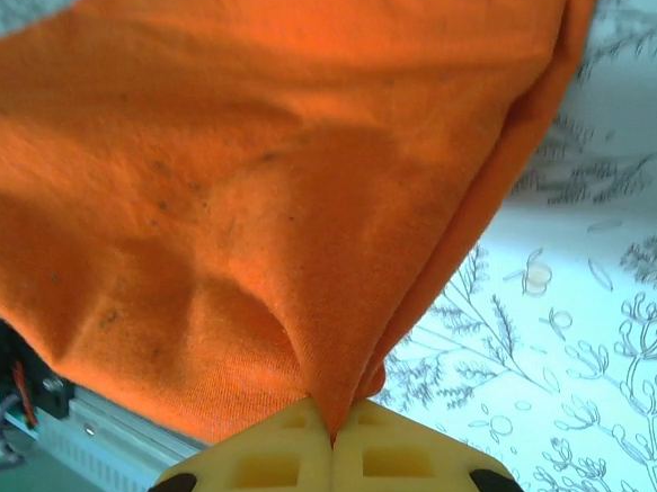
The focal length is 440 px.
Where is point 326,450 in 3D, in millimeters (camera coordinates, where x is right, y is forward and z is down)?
(0, 68, 32)

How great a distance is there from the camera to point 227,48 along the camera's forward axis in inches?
8.18

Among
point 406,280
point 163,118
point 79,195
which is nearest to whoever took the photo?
point 406,280

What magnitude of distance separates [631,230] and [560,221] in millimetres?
24

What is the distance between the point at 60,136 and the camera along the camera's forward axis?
0.173 metres

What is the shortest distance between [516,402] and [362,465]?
146 mm

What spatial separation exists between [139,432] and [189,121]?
25.0 centimetres

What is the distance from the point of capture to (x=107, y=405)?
0.339m

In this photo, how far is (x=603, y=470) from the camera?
173 mm

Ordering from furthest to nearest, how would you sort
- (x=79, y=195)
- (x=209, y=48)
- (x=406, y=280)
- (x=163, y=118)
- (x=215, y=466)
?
1. (x=209, y=48)
2. (x=163, y=118)
3. (x=79, y=195)
4. (x=406, y=280)
5. (x=215, y=466)

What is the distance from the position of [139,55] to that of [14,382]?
34.0 cm

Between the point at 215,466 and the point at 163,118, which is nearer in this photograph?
the point at 215,466

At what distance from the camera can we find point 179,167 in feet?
0.565

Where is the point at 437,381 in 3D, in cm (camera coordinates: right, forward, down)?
(5.1, 20.4, 6.3)

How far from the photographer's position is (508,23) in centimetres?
16.3

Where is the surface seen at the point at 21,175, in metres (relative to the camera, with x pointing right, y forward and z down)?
(-0.118, 0.167, -0.027)

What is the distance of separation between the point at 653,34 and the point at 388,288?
13.6cm

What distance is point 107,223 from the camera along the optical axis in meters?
0.160

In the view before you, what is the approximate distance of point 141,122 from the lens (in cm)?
18.2

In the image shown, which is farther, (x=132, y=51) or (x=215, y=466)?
(x=132, y=51)

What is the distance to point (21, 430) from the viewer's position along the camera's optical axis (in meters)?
0.414

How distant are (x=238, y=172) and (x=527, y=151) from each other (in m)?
0.106

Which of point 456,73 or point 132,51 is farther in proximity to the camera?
point 132,51
